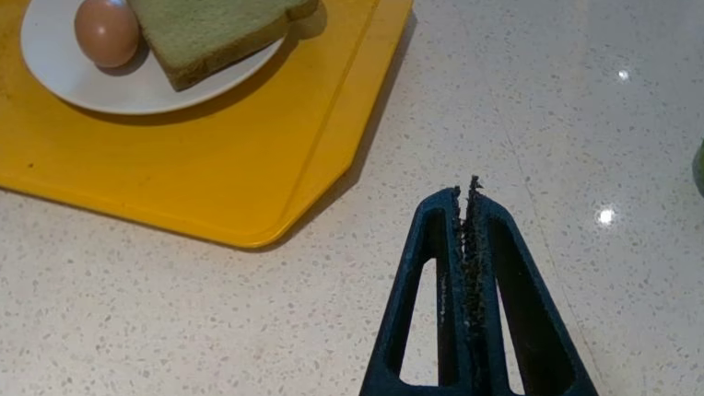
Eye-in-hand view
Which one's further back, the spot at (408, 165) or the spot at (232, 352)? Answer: the spot at (408, 165)
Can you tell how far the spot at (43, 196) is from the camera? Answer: 0.387 meters
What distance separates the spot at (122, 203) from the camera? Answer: 0.377 meters
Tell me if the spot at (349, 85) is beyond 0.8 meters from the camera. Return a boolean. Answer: false
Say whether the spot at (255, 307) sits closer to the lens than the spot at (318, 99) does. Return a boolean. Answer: true
